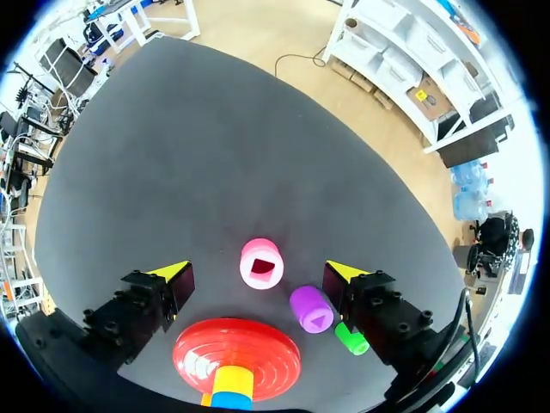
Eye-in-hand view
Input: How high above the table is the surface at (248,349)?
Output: 23 mm
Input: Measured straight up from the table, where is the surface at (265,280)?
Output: 52 mm
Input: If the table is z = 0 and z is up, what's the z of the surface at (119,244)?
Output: 0 mm
